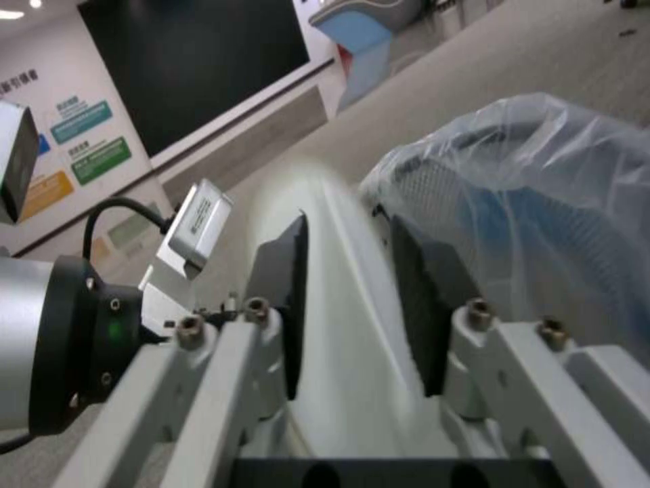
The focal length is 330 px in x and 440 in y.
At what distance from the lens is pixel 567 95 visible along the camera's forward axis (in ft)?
3.859

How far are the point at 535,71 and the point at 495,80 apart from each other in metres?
0.183

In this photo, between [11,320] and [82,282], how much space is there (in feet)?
0.078

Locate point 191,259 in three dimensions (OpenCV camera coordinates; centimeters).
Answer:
(-7.8, 0.7, 19.1)

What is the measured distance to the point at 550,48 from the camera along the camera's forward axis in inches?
64.09

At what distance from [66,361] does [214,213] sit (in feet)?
0.309

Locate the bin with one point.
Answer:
(542,203)

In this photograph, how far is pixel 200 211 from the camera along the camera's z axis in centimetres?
19.8

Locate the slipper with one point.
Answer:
[353,324]

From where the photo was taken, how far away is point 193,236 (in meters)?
0.193

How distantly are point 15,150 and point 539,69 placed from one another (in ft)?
6.089

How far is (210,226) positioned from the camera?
19.7 cm

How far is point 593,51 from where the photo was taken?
135.8 cm

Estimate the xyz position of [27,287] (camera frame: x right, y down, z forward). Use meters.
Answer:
(-0.118, 0.013, 0.128)

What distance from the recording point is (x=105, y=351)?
0.138m

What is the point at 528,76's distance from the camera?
1490mm
